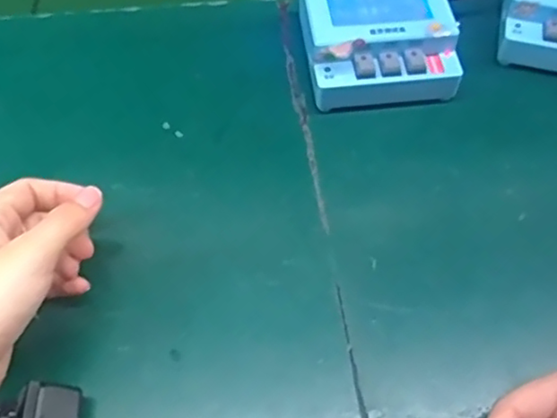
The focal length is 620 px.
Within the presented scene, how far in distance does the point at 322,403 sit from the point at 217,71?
245mm

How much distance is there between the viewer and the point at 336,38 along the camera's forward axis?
40.6cm

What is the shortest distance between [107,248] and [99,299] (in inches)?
1.21

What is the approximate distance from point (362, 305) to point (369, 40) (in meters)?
0.175

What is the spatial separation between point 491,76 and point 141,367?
31.3 centimetres

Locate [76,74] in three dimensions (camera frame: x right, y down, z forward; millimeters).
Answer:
(-145, -98, 453)

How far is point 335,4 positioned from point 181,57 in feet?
0.399

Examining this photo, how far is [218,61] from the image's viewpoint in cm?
45.8

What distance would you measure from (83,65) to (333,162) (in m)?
0.199

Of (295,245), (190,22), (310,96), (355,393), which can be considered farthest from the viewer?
(190,22)

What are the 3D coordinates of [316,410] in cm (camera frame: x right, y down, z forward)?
(2.0, 10.6, 33.3)

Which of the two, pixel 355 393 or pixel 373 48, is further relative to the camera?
pixel 373 48

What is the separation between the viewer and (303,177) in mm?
405

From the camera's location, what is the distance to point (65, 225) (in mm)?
315

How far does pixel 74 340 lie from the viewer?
0.353 meters

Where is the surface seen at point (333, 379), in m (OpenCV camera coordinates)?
(0.030, 0.092, 0.341)

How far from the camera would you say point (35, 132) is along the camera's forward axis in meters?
0.429

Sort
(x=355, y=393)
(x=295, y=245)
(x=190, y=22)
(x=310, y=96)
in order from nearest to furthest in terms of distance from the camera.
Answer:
1. (x=355, y=393)
2. (x=295, y=245)
3. (x=310, y=96)
4. (x=190, y=22)

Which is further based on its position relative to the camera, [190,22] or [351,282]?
[190,22]

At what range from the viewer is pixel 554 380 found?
0.295 m

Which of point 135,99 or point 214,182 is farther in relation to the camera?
point 135,99

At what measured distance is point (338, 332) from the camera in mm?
354

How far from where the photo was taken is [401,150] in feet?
1.360
